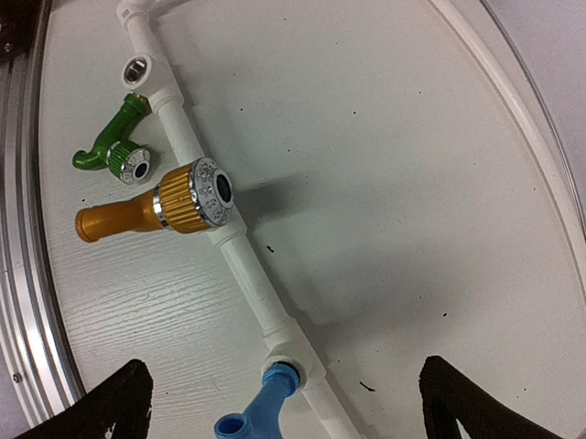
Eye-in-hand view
**To shift a zoomed-in viewing window from the blue faucet at (257, 422) over to the green faucet at (126, 159), would the window move right or left? Answer in JSON.**
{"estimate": "left"}

**A graduated filter darkens the photo progressively toward its bottom edge. Which of the green faucet at (126, 159) or the blue faucet at (257, 422) gets darkened more? Answer in JSON.**
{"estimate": "the blue faucet"}

**To keep a tool well away from the blue faucet at (257, 422), on which side of the green faucet at (126, 159) should it wait, right or left in the image? Answer in JSON.**
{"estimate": "left"}

**If a photographer sorted just the green faucet at (126, 159) and the blue faucet at (257, 422) into near and far layers, would the blue faucet at (257, 422) go in the foreground or the background? Answer in JSON.**
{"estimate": "the foreground"}

